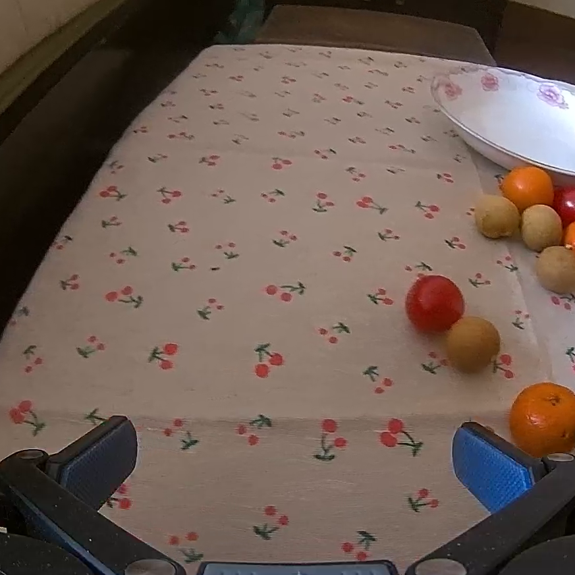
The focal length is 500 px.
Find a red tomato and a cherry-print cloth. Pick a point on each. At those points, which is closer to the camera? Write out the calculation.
Red tomato: pixel (433, 299), depth ≈ 22.1 cm
Cherry-print cloth: pixel (220, 290), depth ≈ 24.4 cm
Comparison: 22.1 < 24.4
Answer: red tomato
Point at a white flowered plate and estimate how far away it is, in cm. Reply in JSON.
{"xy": [517, 118], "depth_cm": 38.0}
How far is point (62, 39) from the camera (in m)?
0.31
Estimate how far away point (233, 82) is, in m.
0.41
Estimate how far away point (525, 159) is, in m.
0.29
